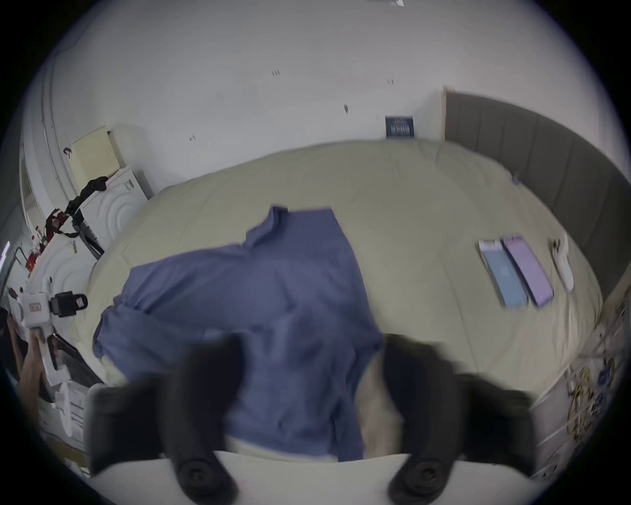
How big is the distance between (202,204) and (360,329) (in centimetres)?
66.5

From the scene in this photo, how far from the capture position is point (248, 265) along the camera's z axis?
0.961 feet

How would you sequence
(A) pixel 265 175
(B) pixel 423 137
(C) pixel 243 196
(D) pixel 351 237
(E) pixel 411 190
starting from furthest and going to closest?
(B) pixel 423 137 → (A) pixel 265 175 → (C) pixel 243 196 → (E) pixel 411 190 → (D) pixel 351 237

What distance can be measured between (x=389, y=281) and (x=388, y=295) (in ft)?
0.081

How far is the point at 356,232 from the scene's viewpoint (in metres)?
0.350

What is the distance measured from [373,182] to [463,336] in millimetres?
427

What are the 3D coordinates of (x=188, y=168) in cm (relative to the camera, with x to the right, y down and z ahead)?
(-90.6, -60.2, 104.3)

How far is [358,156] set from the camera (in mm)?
654

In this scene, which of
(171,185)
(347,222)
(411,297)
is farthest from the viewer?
(171,185)

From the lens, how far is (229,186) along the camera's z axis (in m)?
0.671

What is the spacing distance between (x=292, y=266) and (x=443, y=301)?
233 mm

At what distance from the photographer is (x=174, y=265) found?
32.6 centimetres

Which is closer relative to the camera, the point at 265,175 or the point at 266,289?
the point at 266,289

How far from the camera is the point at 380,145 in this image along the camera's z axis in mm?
749

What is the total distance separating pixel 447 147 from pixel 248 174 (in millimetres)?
928

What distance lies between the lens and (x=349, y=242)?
0.334 metres

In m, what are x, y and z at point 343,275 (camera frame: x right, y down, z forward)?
(0.039, 0.031, 0.254)

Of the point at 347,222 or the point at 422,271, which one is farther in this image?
the point at 347,222

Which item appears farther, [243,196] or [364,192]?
[243,196]

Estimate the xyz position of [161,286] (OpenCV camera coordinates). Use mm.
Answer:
(-302, 66, 282)

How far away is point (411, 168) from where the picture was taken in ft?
1.669

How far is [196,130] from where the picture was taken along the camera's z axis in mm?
863

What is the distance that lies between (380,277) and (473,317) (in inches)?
6.30
